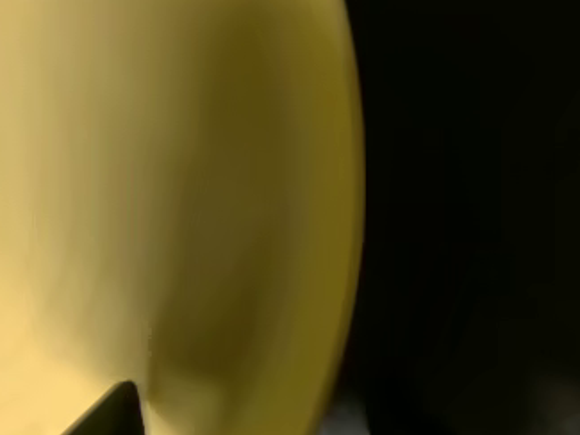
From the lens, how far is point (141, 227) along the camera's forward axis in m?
0.100

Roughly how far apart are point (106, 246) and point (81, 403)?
0.103 feet

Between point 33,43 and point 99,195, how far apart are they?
0.028 m

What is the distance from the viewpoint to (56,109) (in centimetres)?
9.8

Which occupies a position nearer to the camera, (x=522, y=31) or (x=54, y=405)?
(x=522, y=31)

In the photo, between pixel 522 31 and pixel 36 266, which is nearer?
pixel 522 31

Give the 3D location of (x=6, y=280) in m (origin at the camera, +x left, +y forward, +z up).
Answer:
(0.054, 0.106, -0.012)

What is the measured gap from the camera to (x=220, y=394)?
0.102 meters

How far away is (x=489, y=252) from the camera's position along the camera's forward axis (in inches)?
3.53

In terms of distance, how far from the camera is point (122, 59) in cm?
9.4

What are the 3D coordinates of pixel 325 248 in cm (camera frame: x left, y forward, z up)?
(-0.5, 9.4, -0.5)

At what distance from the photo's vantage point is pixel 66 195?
0.101 meters

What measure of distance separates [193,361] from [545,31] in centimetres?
7.6

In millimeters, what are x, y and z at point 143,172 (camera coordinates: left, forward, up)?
(25, 98, 8)

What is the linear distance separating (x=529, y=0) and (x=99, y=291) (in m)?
0.083

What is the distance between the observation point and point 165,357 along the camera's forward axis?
0.102m

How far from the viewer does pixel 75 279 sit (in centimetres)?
10.3

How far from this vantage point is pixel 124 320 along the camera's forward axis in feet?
0.337

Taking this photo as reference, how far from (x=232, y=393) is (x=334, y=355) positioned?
0.066 ft
